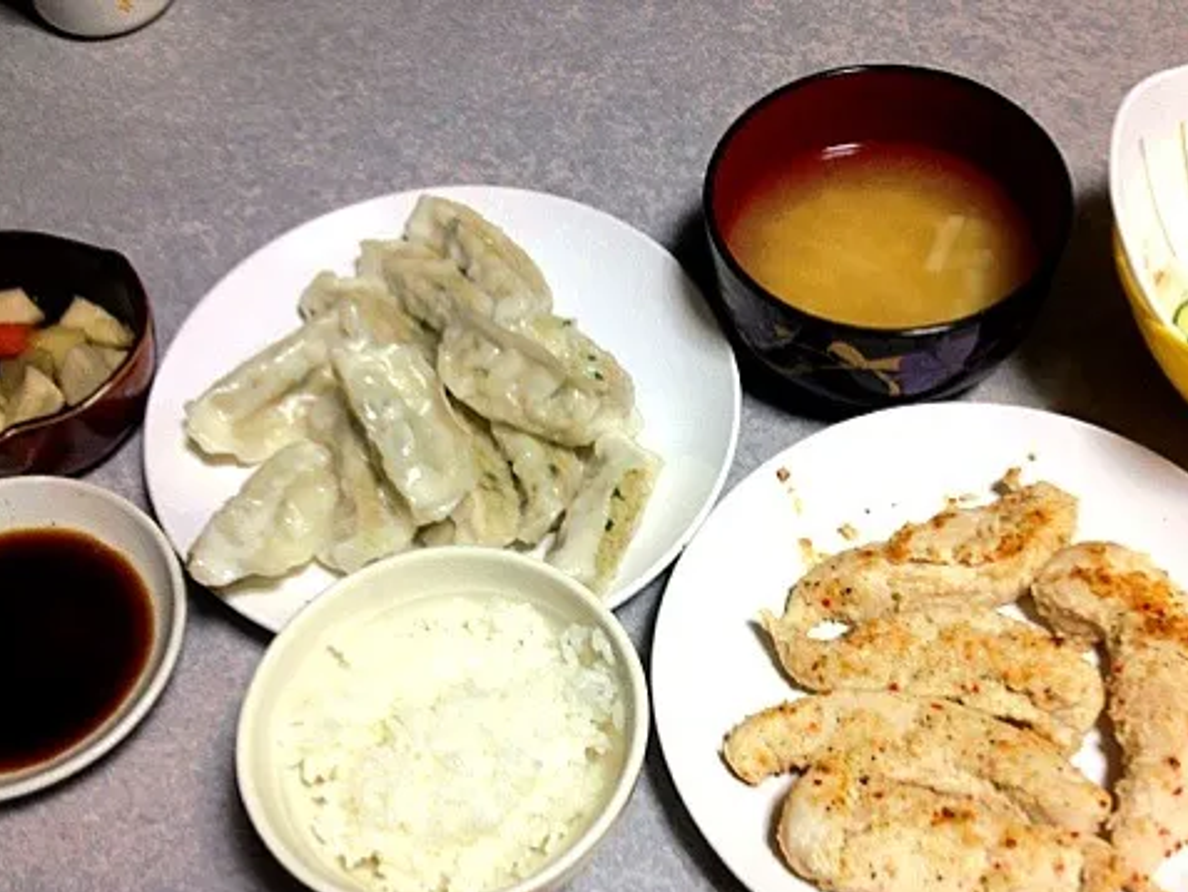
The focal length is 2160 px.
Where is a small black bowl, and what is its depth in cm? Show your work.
Pixel: (895, 120)
Opposite edges: (810, 407), (947, 73)
Apparent size = √((947 − 810)² + (407 − 73)²) = 361 px
True size ≈ 11.9 cm
Distance = focal length × true size ÷ apparent size = 2160 × 11.9 ÷ 361 = 71.2 cm
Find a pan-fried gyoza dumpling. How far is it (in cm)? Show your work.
Pixel: (536, 379)
Opposite edges: (439, 347), (636, 414)
Apparent size = √((636 − 439)² + (414 − 347)²) = 208 px
True size ≈ 6.9 cm
Distance = focal length × true size ÷ apparent size = 2160 × 6.9 ÷ 208 = 71.7 cm
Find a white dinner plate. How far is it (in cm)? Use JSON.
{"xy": [917, 489], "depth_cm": 70.6}
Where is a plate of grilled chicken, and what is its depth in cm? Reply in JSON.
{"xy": [992, 698], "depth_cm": 65.4}
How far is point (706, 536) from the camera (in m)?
0.679
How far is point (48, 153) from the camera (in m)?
0.830
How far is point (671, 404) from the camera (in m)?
0.728
